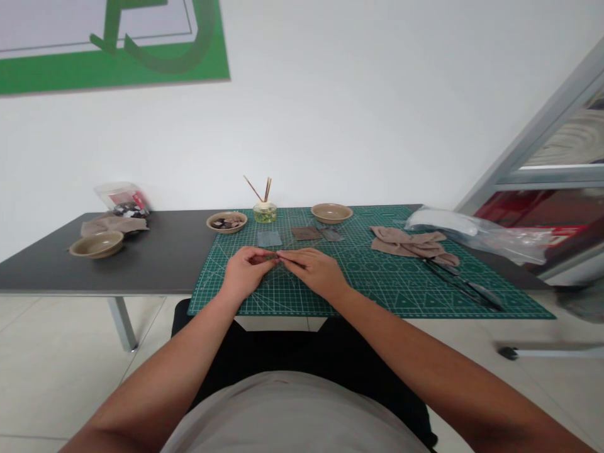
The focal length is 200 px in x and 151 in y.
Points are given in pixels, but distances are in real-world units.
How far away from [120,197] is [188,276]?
0.427m

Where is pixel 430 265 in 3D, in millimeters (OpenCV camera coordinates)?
(256, 107, 471)

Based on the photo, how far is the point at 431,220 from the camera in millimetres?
588

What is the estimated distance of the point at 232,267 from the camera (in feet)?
1.077

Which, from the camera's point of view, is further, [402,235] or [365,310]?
[402,235]

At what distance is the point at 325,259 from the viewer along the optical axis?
0.358 m

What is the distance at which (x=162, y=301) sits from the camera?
0.986 metres

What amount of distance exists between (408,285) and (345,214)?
0.906 feet

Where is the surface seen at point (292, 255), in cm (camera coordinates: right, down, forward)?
(-2.0, 7.1, 36.6)

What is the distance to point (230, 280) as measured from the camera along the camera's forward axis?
1.028ft

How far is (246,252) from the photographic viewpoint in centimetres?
35.6

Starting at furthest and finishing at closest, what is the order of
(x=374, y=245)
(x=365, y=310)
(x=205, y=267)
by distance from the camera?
(x=374, y=245) > (x=205, y=267) > (x=365, y=310)

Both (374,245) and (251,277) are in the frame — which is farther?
(374,245)

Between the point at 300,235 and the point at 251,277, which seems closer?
the point at 251,277

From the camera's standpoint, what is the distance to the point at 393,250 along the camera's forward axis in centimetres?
50.7

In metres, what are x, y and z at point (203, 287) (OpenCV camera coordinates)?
(-0.196, 0.163, 0.360)

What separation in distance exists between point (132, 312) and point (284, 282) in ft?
3.681

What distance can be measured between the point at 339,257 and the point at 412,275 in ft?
0.455

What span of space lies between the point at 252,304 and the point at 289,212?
394mm

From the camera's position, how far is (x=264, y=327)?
86.1 centimetres

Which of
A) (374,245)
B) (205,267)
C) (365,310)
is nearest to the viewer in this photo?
(365,310)

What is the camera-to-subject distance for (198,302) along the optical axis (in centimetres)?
33.8

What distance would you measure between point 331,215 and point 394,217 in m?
0.193
